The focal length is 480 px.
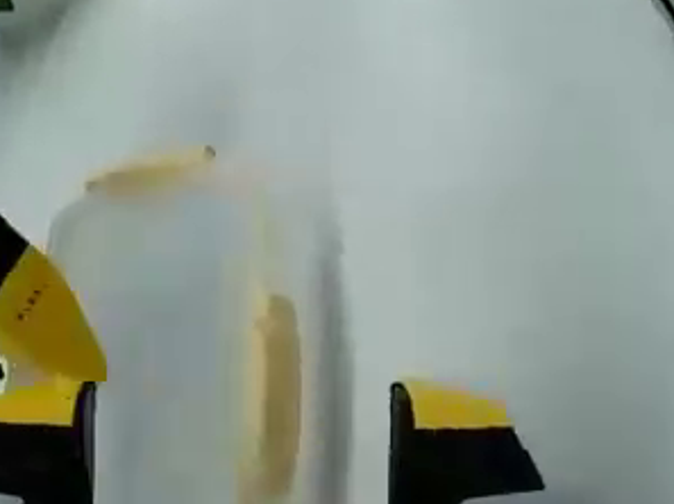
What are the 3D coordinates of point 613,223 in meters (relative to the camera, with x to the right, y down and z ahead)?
(0.117, -0.006, 0.178)

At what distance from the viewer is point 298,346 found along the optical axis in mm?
209

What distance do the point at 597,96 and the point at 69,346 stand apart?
236mm

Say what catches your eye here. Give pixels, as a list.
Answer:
- container (171, 371)

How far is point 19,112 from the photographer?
399mm

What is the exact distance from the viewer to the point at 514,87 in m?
0.217

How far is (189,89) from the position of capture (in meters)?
0.305

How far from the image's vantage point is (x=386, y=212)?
21.9 cm

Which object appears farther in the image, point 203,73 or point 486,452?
point 203,73

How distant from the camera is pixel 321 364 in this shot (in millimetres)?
202

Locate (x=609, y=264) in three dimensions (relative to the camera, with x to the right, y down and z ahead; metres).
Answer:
(0.111, 0.010, 0.174)

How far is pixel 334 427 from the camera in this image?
19.0 centimetres

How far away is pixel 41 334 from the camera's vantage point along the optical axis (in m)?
0.106

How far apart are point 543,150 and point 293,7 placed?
0.199 m

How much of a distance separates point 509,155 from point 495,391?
0.102 metres

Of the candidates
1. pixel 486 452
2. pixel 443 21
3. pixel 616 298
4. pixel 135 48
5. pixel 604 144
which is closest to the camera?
pixel 486 452

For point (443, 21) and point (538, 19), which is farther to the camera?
point (443, 21)

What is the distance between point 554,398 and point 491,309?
0.148 ft
